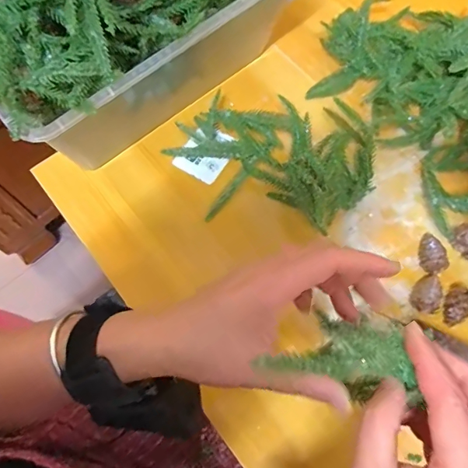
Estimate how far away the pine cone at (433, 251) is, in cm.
40.2
